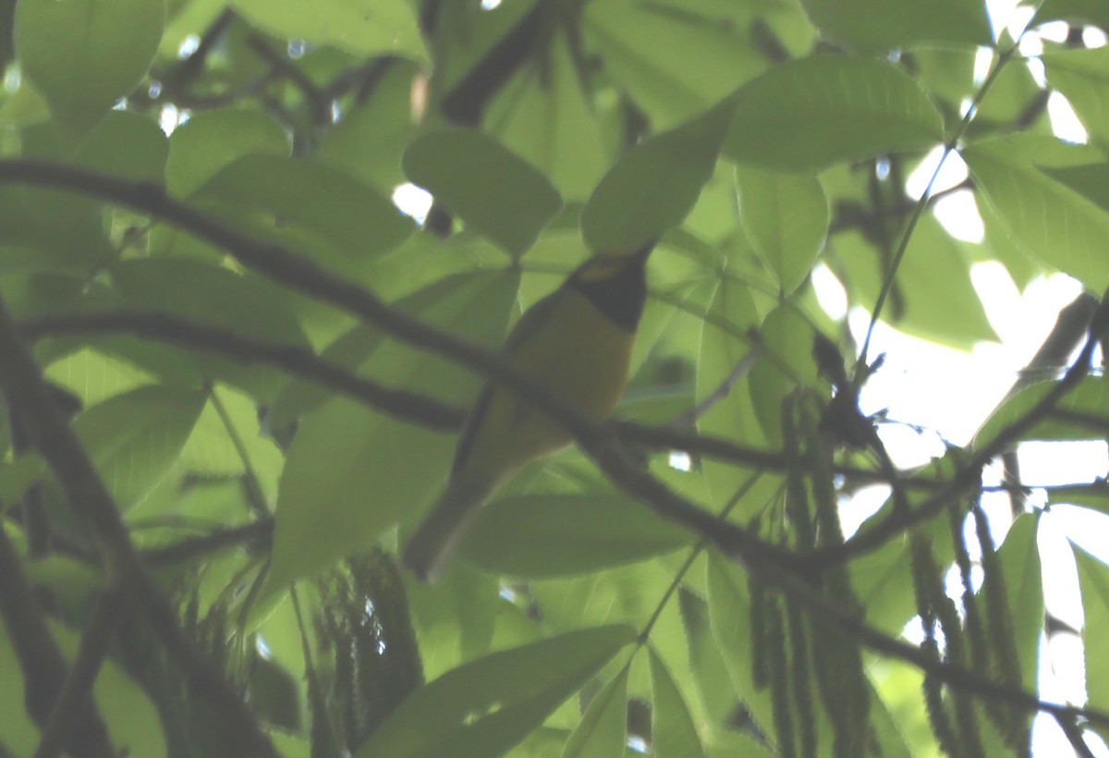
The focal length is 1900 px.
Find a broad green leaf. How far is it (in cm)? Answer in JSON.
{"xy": [381, 447], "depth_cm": 51.1}
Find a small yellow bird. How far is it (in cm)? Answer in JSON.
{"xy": [561, 365], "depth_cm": 68.2}
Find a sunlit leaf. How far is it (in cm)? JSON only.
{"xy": [566, 534], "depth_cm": 52.1}
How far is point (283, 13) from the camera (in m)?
0.521
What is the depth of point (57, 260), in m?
0.523
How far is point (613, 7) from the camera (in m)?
0.744
